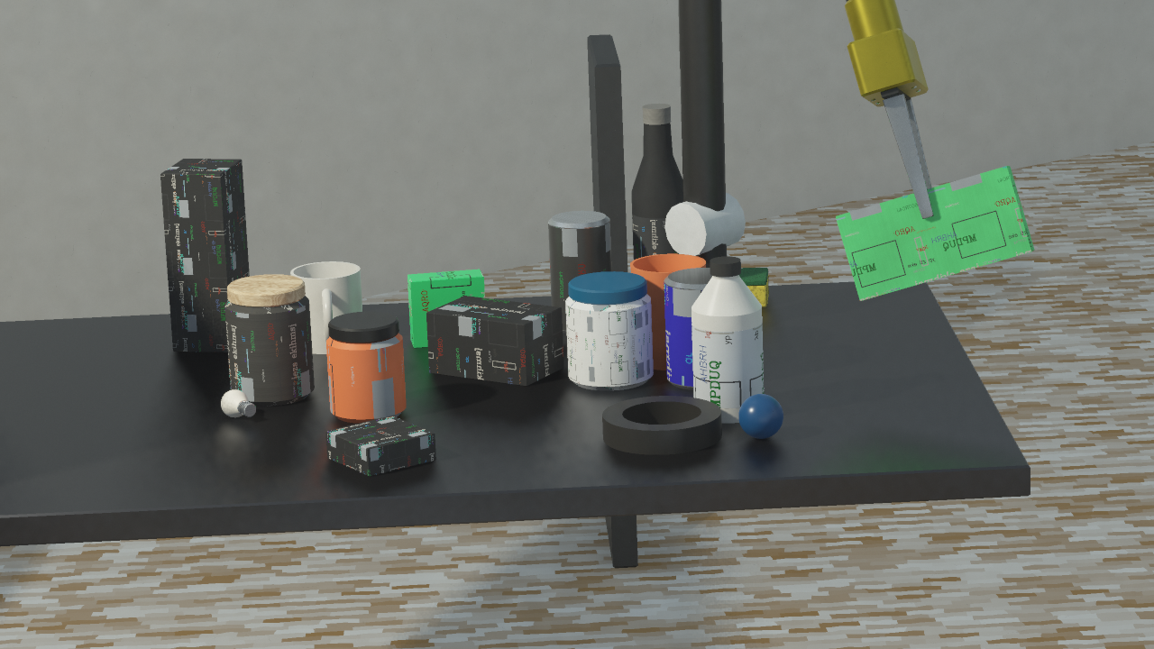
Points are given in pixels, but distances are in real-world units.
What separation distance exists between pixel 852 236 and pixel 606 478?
406 millimetres

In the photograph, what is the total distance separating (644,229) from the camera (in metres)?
3.623

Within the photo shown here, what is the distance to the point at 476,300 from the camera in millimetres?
3507

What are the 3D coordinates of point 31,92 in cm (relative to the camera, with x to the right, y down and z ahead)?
(-104.0, -44.2, 644.5)

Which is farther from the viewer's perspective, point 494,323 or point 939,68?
point 939,68

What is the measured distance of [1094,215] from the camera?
24.217ft

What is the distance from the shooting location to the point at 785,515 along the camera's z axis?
5509 millimetres

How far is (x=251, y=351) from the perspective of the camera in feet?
11.078

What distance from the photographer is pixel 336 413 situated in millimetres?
3331

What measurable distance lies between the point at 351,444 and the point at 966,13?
4696mm

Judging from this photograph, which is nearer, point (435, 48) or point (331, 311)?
point (331, 311)

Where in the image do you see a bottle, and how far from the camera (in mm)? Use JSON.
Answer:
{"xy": [727, 340], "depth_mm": 3258}

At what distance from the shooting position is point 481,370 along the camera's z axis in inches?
135.87

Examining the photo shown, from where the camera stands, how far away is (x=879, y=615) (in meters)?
5.047

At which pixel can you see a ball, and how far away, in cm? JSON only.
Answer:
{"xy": [761, 415], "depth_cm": 320.4}

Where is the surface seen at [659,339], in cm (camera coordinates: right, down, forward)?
(8.4, 1.5, 345.3)

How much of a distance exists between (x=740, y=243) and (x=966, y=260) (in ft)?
12.880

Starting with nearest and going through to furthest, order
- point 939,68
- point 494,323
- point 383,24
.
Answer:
point 494,323 → point 383,24 → point 939,68

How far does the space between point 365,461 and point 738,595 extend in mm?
2061
